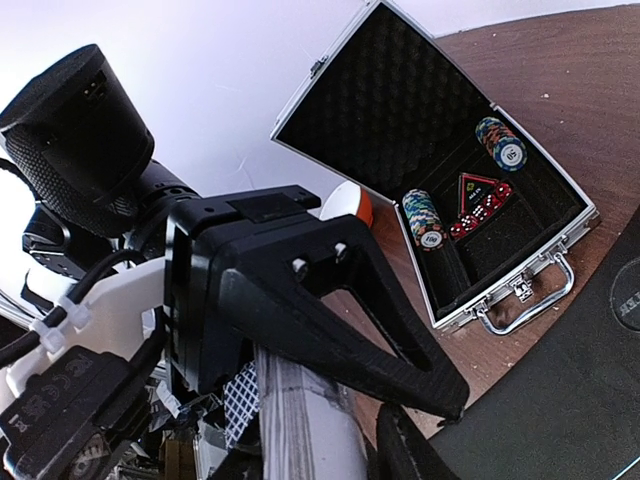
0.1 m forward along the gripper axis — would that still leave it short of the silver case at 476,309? Yep.
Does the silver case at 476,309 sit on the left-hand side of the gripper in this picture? Nope.
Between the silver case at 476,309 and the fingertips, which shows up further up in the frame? The silver case at 476,309.
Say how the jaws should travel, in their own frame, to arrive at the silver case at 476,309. Right by 0.150 m, down by 0.102 m, forward by 0.194 m.
